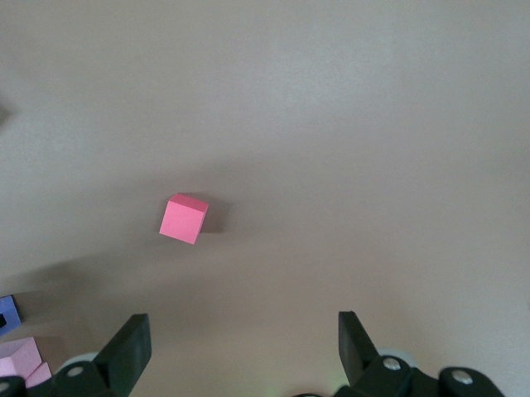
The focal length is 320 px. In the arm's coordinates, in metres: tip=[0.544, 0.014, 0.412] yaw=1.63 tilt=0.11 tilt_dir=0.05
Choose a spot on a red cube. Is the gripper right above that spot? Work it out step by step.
Red cube: at (183, 218)
Spot straight below the gripper: (258, 180)
Gap right in the picture ≈ -0.121 m
Gap up in the picture ≈ -0.050 m
Picture right, in the arm's axes = (cos(yaw), sin(yaw)) = (cos(1.63), sin(1.63)) = (-0.059, 0.998)
Picture up, in the arm's axes = (-sin(yaw), cos(yaw)) = (-0.998, -0.059)
Move = gap right × picture right + gap up × picture up = -0.121 × (-0.059, 0.998) + (-0.050) × (-0.998, -0.059) = (0.057, -0.118) m
Goal = tip + move = (0.544, 0.014) + (0.057, -0.118) = (0.601, -0.104) m
Length of the move = √(0.057² + (-0.118)²) = 0.131 m
Lined up (within 0.02 m)? 0.131 ≥ 0.02, so no
